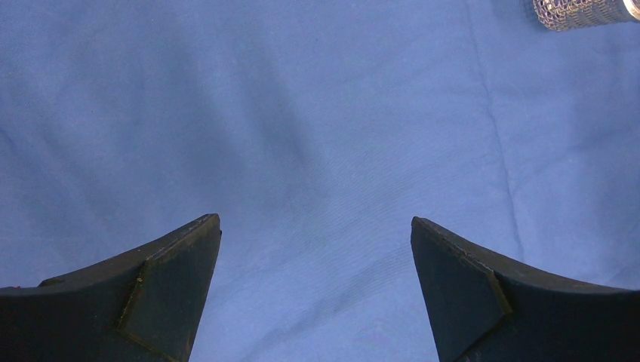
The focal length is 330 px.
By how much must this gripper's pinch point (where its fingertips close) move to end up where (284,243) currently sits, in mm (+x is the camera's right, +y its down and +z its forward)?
(-23, 27, 89)

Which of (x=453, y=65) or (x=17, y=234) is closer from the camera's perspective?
(x=17, y=234)

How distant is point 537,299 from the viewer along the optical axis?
0.06 metres

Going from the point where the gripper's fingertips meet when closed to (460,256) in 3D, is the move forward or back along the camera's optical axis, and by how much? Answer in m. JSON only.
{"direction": "back", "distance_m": 0.052}

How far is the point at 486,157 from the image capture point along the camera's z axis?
27.5 cm

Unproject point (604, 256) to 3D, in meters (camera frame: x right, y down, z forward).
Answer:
(0.299, 0.077, 0.338)

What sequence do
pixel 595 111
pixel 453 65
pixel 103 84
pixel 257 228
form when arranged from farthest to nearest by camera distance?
pixel 595 111 → pixel 453 65 → pixel 257 228 → pixel 103 84

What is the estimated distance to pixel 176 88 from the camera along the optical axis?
0.20 meters

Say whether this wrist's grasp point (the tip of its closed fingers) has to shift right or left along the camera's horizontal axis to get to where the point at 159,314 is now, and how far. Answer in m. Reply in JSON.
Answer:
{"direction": "left", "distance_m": 0.044}

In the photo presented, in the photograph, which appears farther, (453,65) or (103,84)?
(453,65)

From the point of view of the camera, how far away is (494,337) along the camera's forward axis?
0.08 metres

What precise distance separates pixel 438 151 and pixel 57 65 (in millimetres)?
259

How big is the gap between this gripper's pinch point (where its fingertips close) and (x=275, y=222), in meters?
0.09

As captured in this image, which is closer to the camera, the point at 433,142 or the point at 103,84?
the point at 103,84

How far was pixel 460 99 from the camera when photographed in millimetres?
258

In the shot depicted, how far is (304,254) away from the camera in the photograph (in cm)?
24.4

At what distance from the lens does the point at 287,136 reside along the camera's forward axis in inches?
8.87

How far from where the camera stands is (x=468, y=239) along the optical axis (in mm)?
284

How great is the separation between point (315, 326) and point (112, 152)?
7.49 inches

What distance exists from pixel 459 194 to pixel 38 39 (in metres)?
0.30

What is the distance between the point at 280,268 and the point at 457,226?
0.506ft

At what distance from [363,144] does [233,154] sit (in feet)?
0.31

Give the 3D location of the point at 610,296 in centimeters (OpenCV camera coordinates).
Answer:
(4.3, 1.7, 4.8)

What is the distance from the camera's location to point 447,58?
249 millimetres

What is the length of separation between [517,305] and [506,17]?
26.6cm

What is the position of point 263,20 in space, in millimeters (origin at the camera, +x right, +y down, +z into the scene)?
(-36, -104, 208)

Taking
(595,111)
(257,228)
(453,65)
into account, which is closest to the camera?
(257,228)
